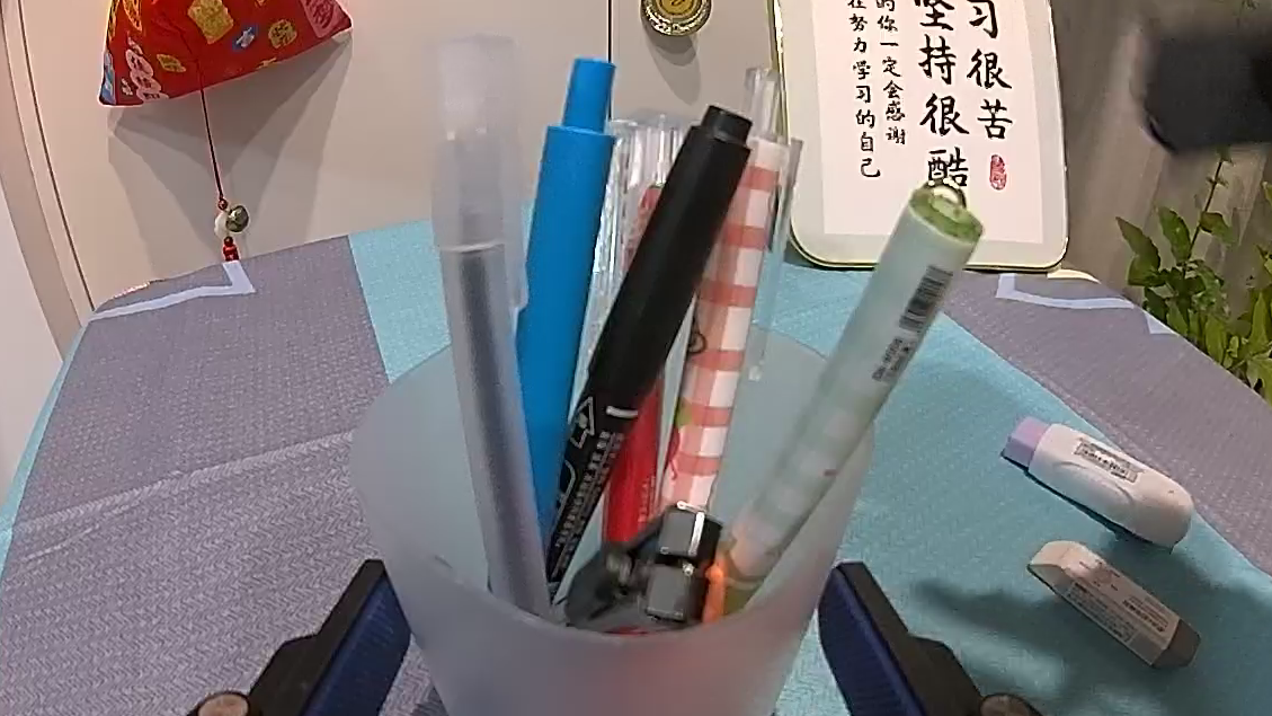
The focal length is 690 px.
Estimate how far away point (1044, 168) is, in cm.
34.8
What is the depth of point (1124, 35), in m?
0.59
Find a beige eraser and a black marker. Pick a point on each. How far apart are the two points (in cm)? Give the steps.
Beige eraser: pixel (1117, 602), depth ≈ 16.3 cm
Black marker: pixel (652, 324), depth ≈ 10.0 cm
Gap in the image plane ≈ 16.2 cm
Depth gap = 16.3 - 10.0 = 6.3 cm
Distance = √(gap in the image plane² + depth gap²) = √(16.2² + 6.3²) = 17.4 cm
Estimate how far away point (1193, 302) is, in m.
0.46
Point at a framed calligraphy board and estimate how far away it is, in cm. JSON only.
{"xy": [918, 73], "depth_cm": 33.1}
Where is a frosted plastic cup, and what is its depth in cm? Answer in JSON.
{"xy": [620, 672], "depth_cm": 8.0}
